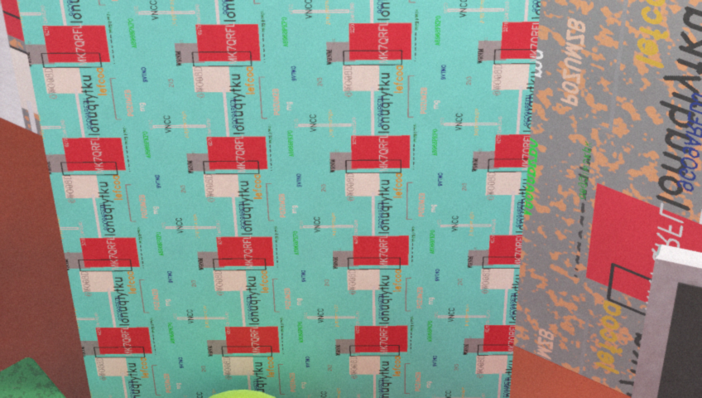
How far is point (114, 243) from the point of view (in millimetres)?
717

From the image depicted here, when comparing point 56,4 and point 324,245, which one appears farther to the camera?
point 324,245

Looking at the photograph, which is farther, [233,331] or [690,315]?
[233,331]

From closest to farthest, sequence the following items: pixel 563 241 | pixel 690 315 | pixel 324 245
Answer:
pixel 690 315, pixel 324 245, pixel 563 241

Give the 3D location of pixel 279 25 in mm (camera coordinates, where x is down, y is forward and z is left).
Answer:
(-62, 636, 26)

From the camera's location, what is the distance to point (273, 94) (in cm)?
66.0

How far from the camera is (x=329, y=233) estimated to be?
2.337ft

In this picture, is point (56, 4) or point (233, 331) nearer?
point (56, 4)

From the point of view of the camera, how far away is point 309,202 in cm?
70.0

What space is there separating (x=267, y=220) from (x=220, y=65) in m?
0.08

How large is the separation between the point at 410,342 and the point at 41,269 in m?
0.21

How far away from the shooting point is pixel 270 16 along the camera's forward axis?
24.95 inches

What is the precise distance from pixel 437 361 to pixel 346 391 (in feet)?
0.15

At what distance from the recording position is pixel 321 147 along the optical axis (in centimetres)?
67.9

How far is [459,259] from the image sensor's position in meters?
0.72

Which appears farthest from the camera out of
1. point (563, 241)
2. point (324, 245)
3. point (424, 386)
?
point (563, 241)

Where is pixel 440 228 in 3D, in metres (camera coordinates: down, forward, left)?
(0.012, 0.710, -0.036)

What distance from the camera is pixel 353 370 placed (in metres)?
0.77

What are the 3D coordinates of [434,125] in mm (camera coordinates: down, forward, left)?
(-28, 671, -31)

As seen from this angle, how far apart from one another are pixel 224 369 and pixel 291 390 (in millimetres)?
32

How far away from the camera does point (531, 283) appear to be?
104.8 cm

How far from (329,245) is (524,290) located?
1.173ft

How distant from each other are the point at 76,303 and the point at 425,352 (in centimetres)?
15.0
